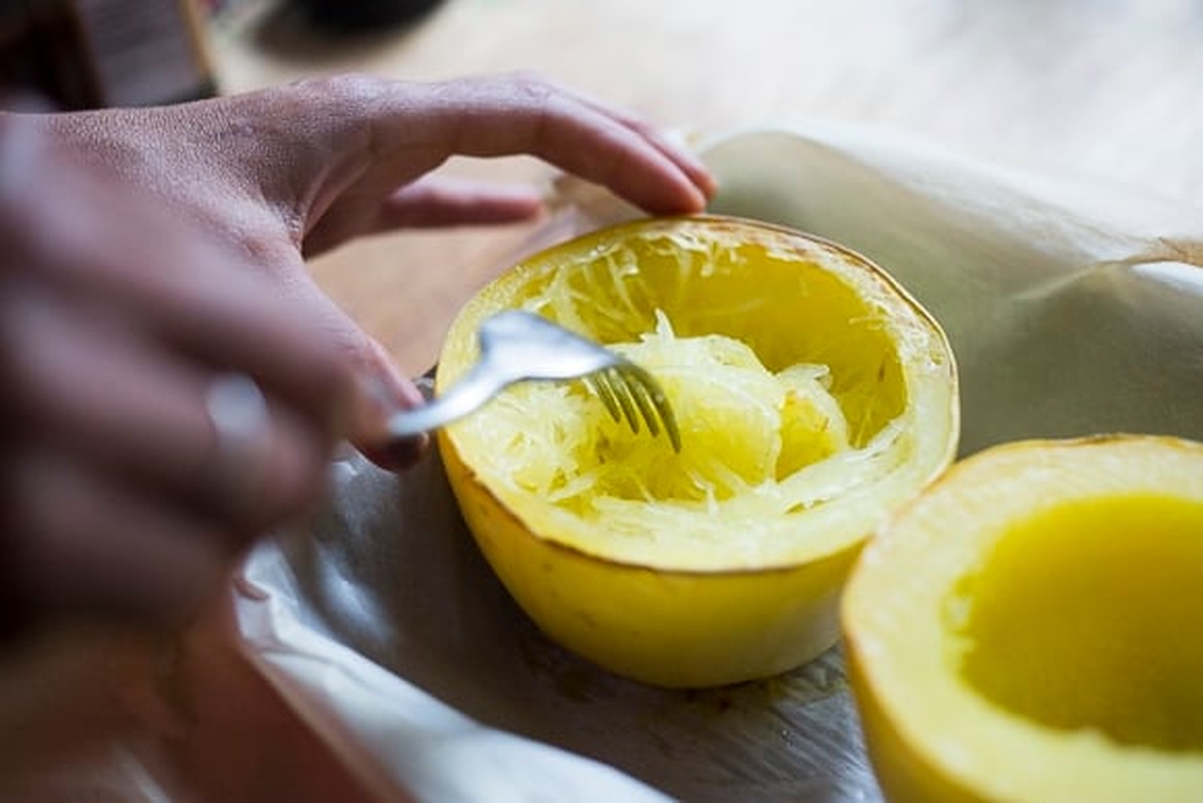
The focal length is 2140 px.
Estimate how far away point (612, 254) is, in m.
0.607
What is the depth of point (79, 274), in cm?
42.5
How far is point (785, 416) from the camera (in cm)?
56.9
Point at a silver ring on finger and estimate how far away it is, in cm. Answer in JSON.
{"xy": [237, 440], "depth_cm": 42.4}
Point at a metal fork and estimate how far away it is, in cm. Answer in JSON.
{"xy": [544, 362], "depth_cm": 52.6}
